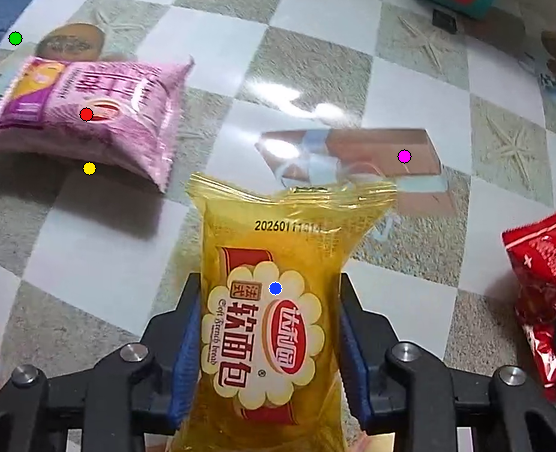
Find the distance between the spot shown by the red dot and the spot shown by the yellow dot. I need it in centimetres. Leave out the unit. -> 4
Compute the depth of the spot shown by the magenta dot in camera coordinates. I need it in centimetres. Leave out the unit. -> 18
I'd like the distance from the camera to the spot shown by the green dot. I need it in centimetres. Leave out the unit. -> 18
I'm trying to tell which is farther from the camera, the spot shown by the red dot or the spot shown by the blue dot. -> spot shown by the red dot
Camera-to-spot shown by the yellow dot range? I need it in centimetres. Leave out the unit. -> 16
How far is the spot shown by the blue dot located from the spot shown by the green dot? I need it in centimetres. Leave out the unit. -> 24
